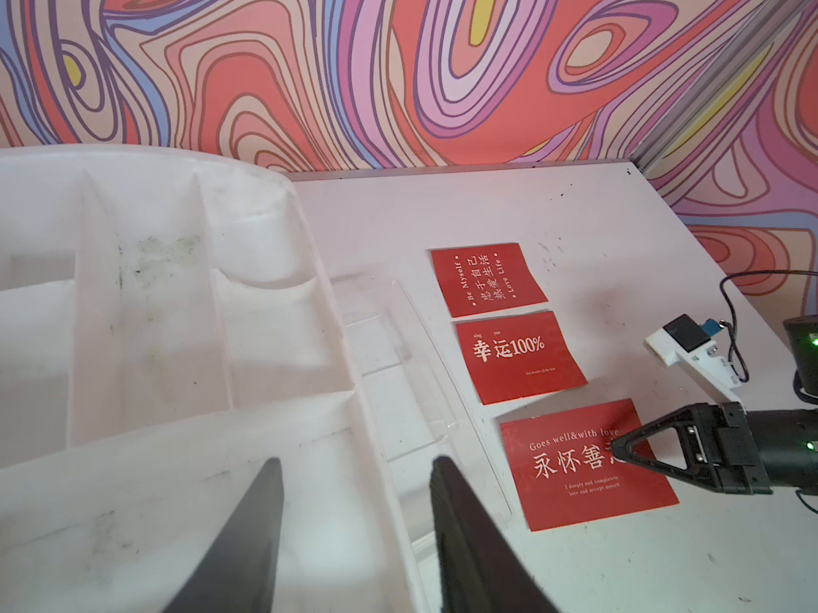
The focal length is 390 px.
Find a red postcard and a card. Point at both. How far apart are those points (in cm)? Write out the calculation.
Red postcard: pixel (576, 487), depth ≈ 40.0 cm
Card: pixel (518, 357), depth ≈ 47.2 cm
Difference across the image ≈ 11.3 cm
Depth difference = 47.2 - 40.0 = 7.2 cm
Total distance = √(difference across the image² + depth difference²) = √(11.3² + 7.2²) = 13.4 cm
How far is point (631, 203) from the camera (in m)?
0.675
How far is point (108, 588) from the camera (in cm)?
14.3
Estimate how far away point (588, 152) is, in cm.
74.3
